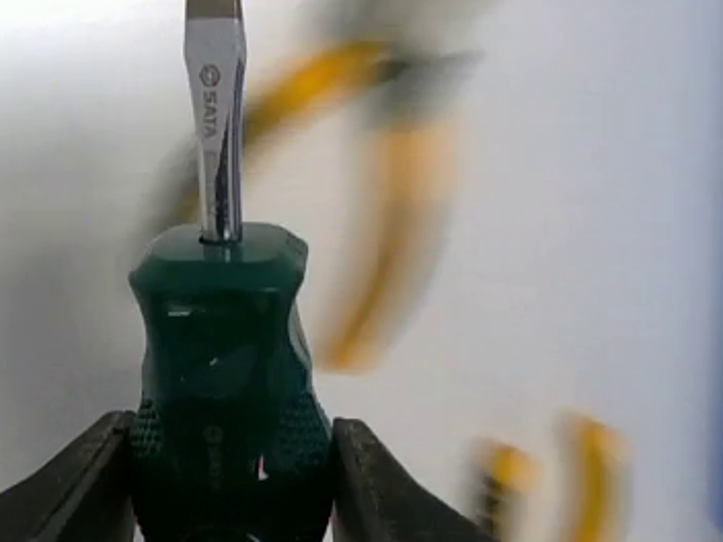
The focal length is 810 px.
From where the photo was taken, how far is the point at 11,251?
0.699 feet

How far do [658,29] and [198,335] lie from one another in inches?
9.39

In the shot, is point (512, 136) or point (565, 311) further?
point (565, 311)

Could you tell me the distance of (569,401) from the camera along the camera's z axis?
318 millimetres

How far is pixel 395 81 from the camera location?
10.05 inches

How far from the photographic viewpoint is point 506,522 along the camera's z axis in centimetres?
31.8

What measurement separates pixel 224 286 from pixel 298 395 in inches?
0.88

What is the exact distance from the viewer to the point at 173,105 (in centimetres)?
22.5

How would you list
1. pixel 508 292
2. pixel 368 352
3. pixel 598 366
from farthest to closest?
pixel 598 366
pixel 508 292
pixel 368 352

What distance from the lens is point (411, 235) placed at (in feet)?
0.885

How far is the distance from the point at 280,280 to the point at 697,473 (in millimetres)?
303

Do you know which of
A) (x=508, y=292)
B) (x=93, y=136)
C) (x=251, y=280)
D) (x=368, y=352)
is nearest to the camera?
(x=251, y=280)

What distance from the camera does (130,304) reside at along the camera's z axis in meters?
0.232

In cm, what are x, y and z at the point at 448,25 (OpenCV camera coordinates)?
(2.6, -7.5, 25.9)

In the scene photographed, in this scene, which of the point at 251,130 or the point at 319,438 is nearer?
the point at 319,438

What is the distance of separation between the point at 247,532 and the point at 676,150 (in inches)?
9.71

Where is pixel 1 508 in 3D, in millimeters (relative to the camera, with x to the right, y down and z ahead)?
(-44, 29, 92)

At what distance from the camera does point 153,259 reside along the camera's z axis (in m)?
0.118

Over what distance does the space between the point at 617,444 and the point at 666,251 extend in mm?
79

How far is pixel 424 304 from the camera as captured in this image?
0.912ft

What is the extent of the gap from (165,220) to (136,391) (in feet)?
0.173

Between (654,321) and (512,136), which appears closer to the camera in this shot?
(512,136)

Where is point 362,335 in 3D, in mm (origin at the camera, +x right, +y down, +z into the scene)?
(0, 22, 270)
